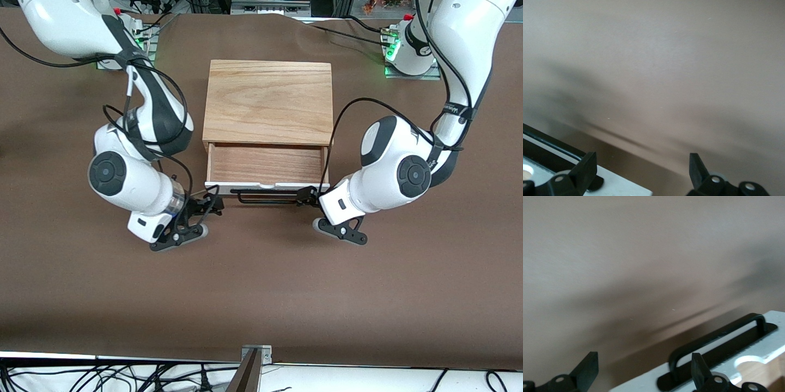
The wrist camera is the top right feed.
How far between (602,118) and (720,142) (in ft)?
0.85

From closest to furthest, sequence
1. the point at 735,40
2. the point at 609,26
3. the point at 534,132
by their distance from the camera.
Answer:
the point at 534,132 < the point at 735,40 < the point at 609,26

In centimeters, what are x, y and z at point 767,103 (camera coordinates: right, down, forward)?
(19.3, 0.8, 26.9)

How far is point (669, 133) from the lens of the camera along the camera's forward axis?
32.4 centimetres

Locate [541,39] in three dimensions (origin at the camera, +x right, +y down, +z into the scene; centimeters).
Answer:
(-28.8, -15.1, 39.6)

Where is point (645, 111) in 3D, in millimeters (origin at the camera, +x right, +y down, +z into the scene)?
(-20, 27, 334)

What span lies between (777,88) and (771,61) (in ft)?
0.15

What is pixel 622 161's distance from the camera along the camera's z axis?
36.3 cm

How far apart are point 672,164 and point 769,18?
316 millimetres

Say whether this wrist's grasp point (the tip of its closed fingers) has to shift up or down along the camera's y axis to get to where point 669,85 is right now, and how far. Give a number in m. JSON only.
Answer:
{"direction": "up", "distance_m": 0.085}

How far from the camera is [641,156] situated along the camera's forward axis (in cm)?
34.8

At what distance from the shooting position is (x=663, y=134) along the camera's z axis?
327 millimetres

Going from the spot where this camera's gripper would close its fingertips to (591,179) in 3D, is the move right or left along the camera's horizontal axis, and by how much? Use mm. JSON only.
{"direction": "left", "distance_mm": 45}

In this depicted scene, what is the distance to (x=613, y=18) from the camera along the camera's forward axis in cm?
33.5

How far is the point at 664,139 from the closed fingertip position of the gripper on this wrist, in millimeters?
169

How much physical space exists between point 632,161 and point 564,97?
233mm

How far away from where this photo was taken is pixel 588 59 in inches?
14.27

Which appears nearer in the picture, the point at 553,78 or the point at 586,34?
the point at 586,34

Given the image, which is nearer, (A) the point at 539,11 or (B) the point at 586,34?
(B) the point at 586,34

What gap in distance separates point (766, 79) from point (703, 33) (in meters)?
0.13

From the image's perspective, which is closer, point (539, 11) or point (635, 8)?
point (635, 8)

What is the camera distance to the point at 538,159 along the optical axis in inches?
8.23

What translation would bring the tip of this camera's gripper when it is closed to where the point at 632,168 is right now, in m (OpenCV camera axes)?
(-0.041, 0.100, 0.193)

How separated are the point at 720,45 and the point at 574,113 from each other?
1.178 feet

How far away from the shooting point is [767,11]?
257mm

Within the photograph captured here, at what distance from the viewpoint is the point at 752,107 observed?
0.28 metres

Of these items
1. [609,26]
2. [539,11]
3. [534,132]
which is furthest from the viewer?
[539,11]
